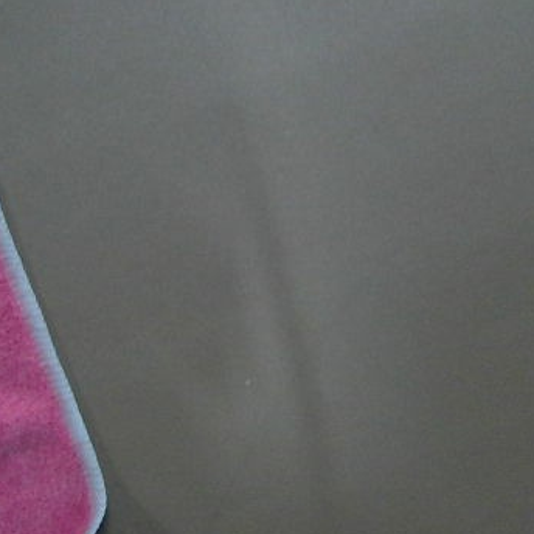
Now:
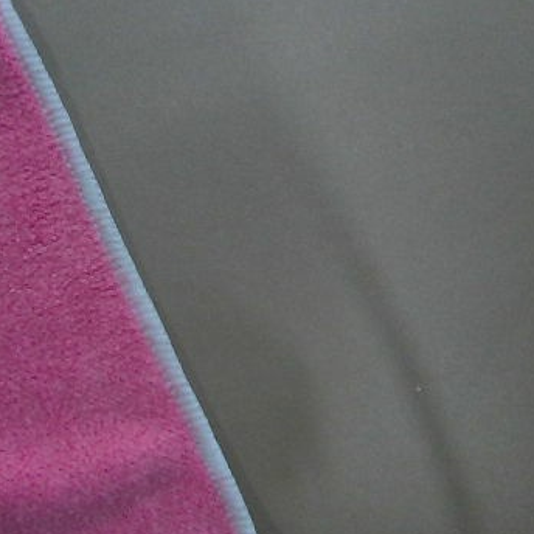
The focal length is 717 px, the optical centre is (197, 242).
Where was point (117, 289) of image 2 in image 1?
[6, 283]
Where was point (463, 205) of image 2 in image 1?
[291, 236]
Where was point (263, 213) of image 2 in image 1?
[130, 230]
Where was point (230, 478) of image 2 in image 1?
[86, 442]
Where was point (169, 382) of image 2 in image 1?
[44, 362]
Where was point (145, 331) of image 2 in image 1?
[26, 319]
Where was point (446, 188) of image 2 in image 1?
[279, 221]
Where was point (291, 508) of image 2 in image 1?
[134, 469]
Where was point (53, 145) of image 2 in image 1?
out of view
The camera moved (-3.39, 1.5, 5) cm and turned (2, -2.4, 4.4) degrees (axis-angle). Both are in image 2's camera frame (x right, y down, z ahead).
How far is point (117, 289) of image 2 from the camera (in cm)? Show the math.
Match in image 1: (6, 283)
Lens distortion: small
Corrected for the turn = (6, 283) rotated by (-2, 2.4, -4.4) degrees = (42, 321)
Shift in x = 42 - 117 = -75 px
Pixels from centre = 42 - 197 = -155 px
Depth = (focal length · move right - pixels from centre · move ahead) / shift = (717 · (-3.39) - (-155) · 5) / (-75) = (-2430.63 - (-775)) / (-75) = -1655.63 / (-75) = 22.1 cm
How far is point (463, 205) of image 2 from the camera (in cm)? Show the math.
Match in image 1: (291, 236)
Lens distortion: small
Corrected for the turn = (291, 236) rotated by (-2, 2.4, -4.4) degrees = (322, 253)
Shift in x = 322 - 463 = -141 px
Pixels from centre = 322 - 197 = 125 px
Depth = (focal length · move right - pixels from centre · move ahead) / shift = (717 · (-3.39) - 125 · 5) / (-141) = (-2430.63 - 625) / (-141) = -3055.63 / (-141) = 21.7 cm
